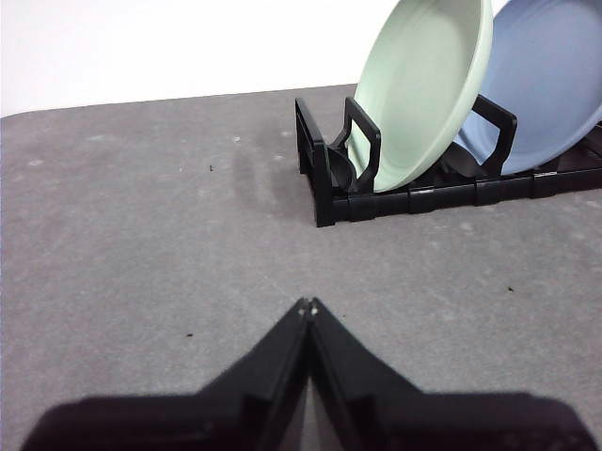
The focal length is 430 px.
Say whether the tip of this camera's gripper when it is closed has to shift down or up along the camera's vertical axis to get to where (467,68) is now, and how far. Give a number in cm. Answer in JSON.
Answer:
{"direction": "up", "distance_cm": 14.3}

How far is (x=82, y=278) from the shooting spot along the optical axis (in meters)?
0.32

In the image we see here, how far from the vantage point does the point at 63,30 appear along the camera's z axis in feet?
2.06

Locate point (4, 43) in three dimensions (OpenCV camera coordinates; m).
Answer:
(-0.443, -0.267, 0.620)

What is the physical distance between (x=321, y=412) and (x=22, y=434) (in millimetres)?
201

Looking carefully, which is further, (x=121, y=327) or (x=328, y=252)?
(x=328, y=252)

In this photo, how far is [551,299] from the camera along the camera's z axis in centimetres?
28.3

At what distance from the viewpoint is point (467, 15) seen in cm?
33.4

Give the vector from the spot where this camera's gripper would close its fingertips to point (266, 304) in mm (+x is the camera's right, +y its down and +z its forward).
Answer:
(-28, 27, 159)

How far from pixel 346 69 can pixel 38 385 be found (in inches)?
25.25

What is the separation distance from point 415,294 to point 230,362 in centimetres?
13.1

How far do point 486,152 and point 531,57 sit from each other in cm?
10.1

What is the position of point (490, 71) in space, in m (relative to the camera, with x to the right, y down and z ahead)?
(0.190, -0.161, 0.446)

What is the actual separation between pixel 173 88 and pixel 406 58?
0.43 metres

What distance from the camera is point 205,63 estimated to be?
2.249ft

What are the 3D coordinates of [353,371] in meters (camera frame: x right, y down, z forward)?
(0.009, 0.029, 0.086)

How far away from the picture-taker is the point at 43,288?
31.4 centimetres

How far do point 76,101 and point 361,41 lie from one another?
469 mm

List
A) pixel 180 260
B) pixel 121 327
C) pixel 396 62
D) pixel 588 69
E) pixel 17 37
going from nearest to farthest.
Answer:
1. pixel 121 327
2. pixel 180 260
3. pixel 588 69
4. pixel 396 62
5. pixel 17 37

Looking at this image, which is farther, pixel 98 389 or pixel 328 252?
pixel 328 252

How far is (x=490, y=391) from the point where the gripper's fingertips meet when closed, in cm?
15.0

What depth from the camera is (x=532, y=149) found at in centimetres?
38.3

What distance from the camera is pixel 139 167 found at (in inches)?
19.02

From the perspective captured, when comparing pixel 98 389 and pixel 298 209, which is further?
pixel 298 209

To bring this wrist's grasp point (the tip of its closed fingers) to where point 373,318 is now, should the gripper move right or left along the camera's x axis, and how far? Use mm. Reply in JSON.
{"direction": "right", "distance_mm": 43}

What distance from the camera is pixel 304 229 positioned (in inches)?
14.43

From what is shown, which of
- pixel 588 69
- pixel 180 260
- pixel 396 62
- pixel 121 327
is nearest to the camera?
pixel 121 327
